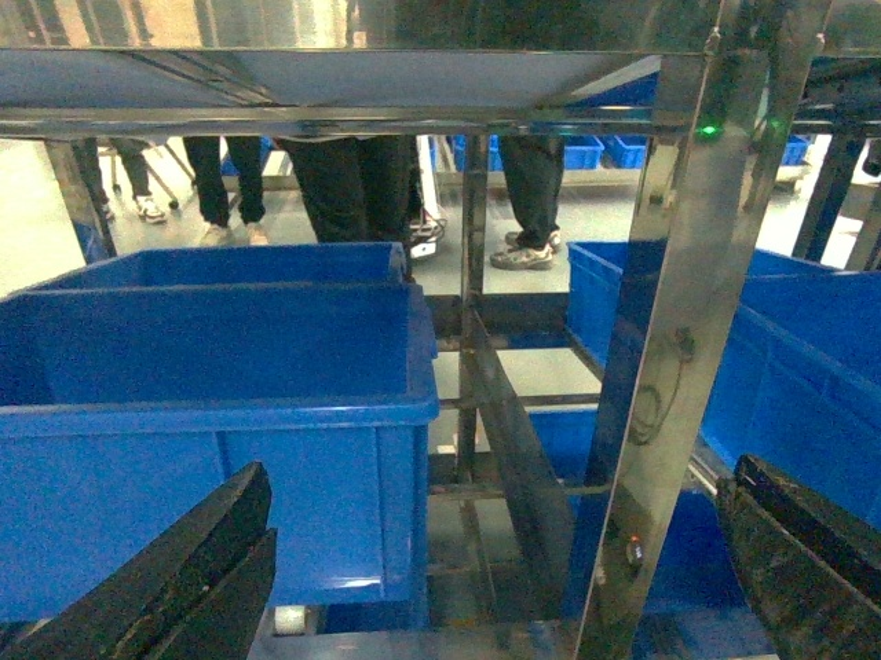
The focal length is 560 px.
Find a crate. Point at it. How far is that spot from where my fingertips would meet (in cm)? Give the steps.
Where the fingertips would meet: pixel (501, 470), depth ≈ 10.0 cm
Crate: pixel (353, 267), depth ≈ 97.1 cm
Ahead = object depth − fingertip depth = 97.1 − 10.0 = 87.1 cm
Right of the fingertips ≈ -18.3 cm
Down from the fingertips ≈ -15.7 cm
Straight-line distance = √(ahead² + right² + down²) = √(87.1² + (-18.3)² + (-15.7)²) = 90.4 cm
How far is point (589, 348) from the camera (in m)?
0.994
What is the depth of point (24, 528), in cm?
36.3
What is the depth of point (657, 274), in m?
0.229
